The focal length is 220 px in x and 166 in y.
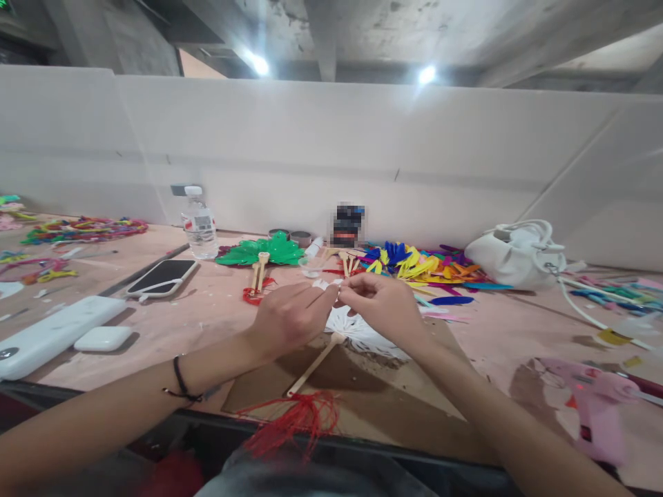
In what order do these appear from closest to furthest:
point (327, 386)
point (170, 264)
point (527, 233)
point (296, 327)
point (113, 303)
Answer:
point (296, 327) < point (327, 386) < point (113, 303) < point (170, 264) < point (527, 233)

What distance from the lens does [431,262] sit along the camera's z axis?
611 mm

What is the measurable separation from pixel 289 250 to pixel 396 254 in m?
0.297

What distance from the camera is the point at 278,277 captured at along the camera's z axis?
1.609 ft

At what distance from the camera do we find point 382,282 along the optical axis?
0.883ft

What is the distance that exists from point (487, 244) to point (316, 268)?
45.4 cm

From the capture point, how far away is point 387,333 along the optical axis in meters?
0.240

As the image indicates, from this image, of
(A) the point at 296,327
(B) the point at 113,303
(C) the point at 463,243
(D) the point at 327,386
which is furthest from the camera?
(C) the point at 463,243

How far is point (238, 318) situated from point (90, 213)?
0.849 metres

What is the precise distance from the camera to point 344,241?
0.673 m

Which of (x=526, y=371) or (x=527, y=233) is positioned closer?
(x=526, y=371)

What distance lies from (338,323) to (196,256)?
1.384 ft

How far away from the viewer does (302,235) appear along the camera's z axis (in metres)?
0.672

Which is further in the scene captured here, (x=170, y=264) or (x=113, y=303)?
(x=170, y=264)

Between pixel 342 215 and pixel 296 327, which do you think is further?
pixel 342 215

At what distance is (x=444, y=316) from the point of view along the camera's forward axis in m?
0.441

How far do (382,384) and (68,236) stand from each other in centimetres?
87.1

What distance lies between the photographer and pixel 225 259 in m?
0.526

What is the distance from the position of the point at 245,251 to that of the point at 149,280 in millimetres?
221

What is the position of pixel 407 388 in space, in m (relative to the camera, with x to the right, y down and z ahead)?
(0.093, 0.234, 0.285)

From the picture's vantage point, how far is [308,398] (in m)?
0.250

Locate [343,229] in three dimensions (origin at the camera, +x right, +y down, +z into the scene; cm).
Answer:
(3.2, -7.6, 66.7)

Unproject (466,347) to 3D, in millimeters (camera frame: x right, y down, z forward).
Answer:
(211, 209, 373)
